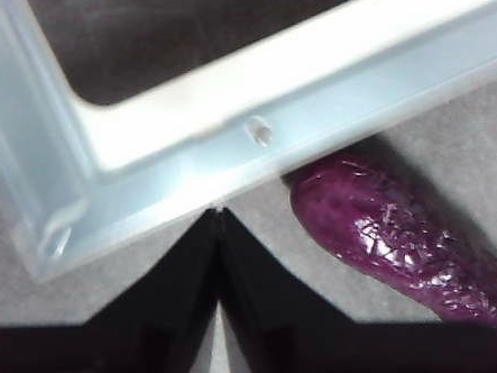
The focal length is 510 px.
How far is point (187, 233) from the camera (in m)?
0.113
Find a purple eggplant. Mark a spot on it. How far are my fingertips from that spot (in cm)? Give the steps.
Where the fingertips would meet: at (221, 244), depth ~ 12.3 cm
Purple eggplant: at (359, 211), depth ~ 19.3 cm
Forward = object depth - fingertip depth = 19.3 - 12.3 = 7.0 cm
Right of the fingertips ~ 5.3 cm
Down from the fingertips ~ 0.4 cm
Straight-line distance = sqrt(forward**2 + right**2 + down**2) = sqrt(7.0**2 + 5.3**2 + 0.4**2) = 8.8 cm
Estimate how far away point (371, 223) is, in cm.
19.2
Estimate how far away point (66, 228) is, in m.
0.169
